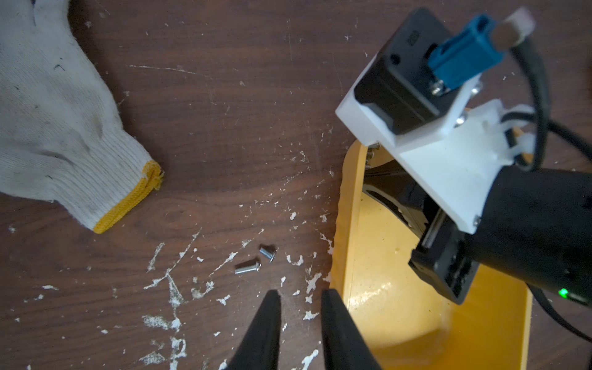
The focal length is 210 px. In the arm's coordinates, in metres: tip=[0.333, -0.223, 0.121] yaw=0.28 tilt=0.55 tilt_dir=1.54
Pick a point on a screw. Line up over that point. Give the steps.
Screw: pixel (253, 267)
Where the gripper would land: (278, 243)
Error right in the picture ~ -0.023 m
Error up in the picture ~ -0.018 m
Picture right, in the arm's axes = (cos(yaw), sin(yaw)) = (cos(0.28), sin(0.28)) = (0.961, 0.276)
Picture up, in the arm's axes = (-sin(yaw), cos(yaw)) = (-0.276, 0.961)
Move = error right * picture right + error up * picture up = -0.023 * (0.961, 0.276) + (-0.018) * (-0.276, 0.961) = (-0.017, -0.024) m
Target = tip + move = (0.333, -0.223) + (-0.017, -0.024) = (0.316, -0.247) m
Distance to move = sqrt((-0.017)**2 + (-0.024)**2) = 0.029 m
Already lined up (within 0.02 m)? 0.029 >= 0.02, so no
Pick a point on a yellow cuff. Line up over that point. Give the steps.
Yellow cuff: pixel (150, 181)
Where the gripper would land: (278, 243)
Error right in the picture ~ -0.109 m
Error up in the picture ~ 0.056 m
Picture right, in the arm's axes = (cos(yaw), sin(yaw)) = (cos(0.28), sin(0.28)) = (0.961, 0.276)
Picture up, in the arm's axes = (-sin(yaw), cos(yaw)) = (-0.276, 0.961)
Move = error right * picture right + error up * picture up = -0.109 * (0.961, 0.276) + 0.056 * (-0.276, 0.961) = (-0.120, 0.024) m
Target = tip + move = (0.333, -0.223) + (-0.120, 0.024) = (0.213, -0.199) m
Distance to move = sqrt((-0.120)**2 + 0.024**2) = 0.122 m
Already lined up (within 0.02 m)? 0.122 >= 0.02, so no
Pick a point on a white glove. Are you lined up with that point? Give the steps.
White glove: pixel (71, 157)
Where the gripper would land: (278, 243)
Error right in the picture ~ -0.167 m
Error up in the picture ~ 0.074 m
Picture right, in the arm's axes = (cos(yaw), sin(yaw)) = (cos(0.28), sin(0.28)) = (0.961, 0.276)
Picture up, in the arm's axes = (-sin(yaw), cos(yaw)) = (-0.276, 0.961)
Move = error right * picture right + error up * picture up = -0.167 * (0.961, 0.276) + 0.074 * (-0.276, 0.961) = (-0.181, 0.025) m
Target = tip + move = (0.333, -0.223) + (-0.181, 0.025) = (0.152, -0.198) m
Distance to move = sqrt((-0.181)**2 + 0.025**2) = 0.183 m
Lined up (within 0.02 m)? 0.183 >= 0.02, so no
